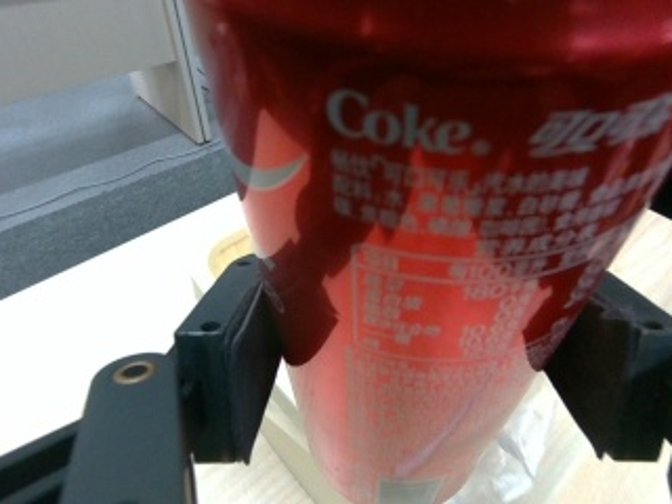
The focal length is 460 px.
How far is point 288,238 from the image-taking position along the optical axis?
5.5 centimetres

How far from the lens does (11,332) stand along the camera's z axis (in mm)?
382

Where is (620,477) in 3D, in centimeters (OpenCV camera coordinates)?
(19.2, 15.3, 29.0)

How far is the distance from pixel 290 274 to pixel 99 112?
6.977ft

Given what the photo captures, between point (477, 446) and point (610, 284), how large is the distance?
0.040 m

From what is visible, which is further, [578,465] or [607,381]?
[578,465]

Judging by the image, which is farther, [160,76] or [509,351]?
[160,76]

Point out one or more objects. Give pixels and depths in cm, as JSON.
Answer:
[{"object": "can", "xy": [454, 211], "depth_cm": 4.3}]

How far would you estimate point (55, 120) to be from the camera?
1841 millimetres

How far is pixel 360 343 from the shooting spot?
63 mm

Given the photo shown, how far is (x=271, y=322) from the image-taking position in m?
0.088

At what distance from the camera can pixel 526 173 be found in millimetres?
39

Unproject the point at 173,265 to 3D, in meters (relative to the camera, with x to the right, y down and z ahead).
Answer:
(-0.149, 0.013, 0.434)

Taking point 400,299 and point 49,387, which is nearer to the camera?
point 400,299

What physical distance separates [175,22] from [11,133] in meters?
0.822

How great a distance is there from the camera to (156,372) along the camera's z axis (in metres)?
0.067

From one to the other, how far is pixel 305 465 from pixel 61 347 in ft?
0.771

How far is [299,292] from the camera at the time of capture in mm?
63
